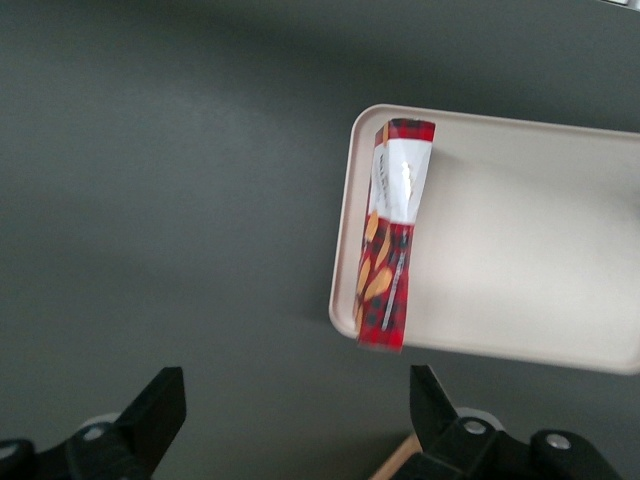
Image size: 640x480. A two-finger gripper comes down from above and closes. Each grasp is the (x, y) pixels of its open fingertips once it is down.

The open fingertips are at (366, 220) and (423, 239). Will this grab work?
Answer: Yes

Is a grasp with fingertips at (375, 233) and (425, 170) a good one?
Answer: No

